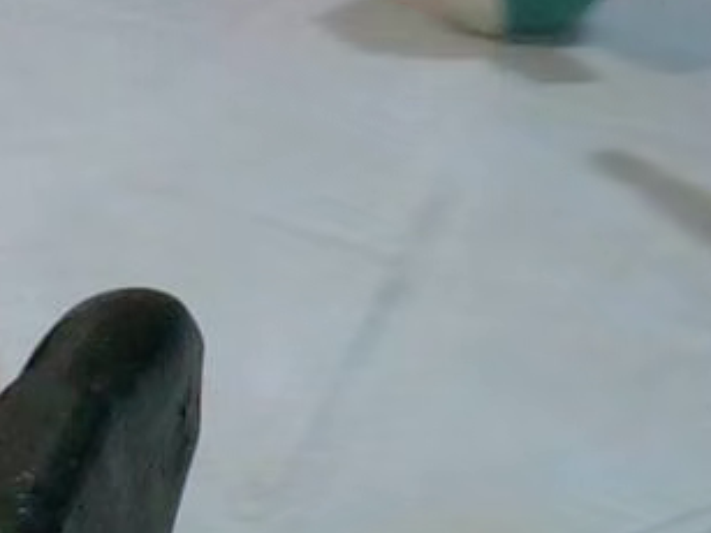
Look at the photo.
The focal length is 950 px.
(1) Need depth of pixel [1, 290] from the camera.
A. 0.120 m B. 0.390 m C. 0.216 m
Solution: C
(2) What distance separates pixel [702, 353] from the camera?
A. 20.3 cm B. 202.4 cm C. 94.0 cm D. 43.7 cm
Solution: A
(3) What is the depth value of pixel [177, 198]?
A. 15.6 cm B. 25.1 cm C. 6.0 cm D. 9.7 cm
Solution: B
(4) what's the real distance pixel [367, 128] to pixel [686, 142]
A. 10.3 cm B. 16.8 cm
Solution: A
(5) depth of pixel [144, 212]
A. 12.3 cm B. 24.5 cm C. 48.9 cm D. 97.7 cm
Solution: B
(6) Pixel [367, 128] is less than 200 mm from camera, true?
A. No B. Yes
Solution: A
